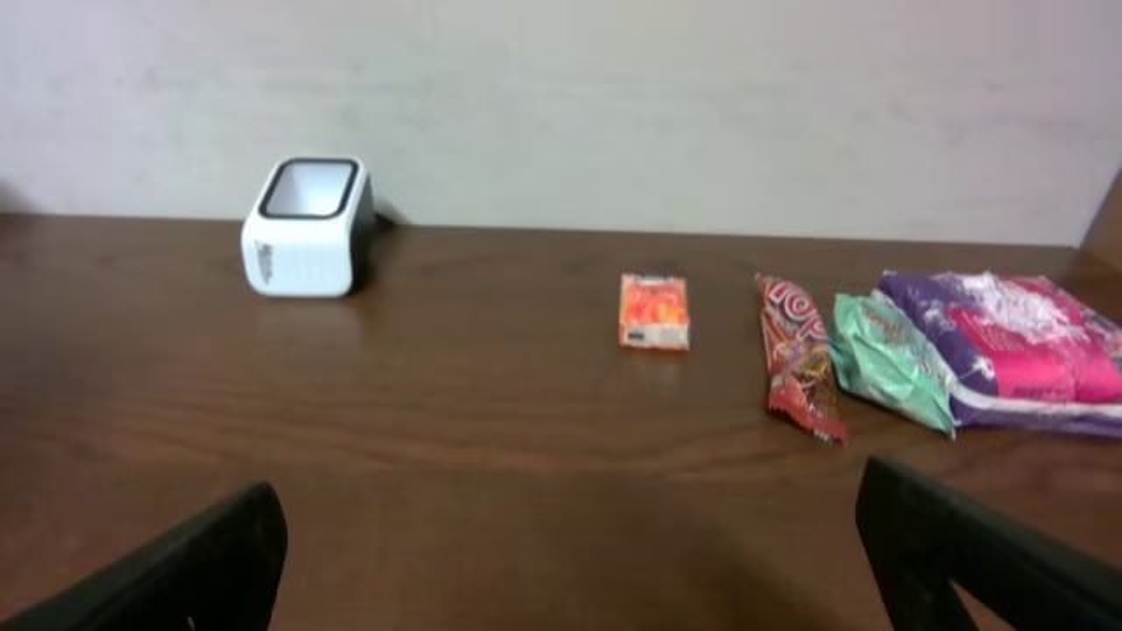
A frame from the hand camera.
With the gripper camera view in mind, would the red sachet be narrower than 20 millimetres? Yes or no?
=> No
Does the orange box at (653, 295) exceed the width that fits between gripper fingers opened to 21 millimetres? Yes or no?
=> Yes
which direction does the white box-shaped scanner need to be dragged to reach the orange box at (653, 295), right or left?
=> Right
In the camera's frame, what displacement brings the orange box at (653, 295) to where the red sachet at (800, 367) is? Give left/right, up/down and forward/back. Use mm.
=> 86 millimetres to the right / 49 millimetres down / 67 millimetres back
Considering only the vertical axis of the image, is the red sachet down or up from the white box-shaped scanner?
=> Down
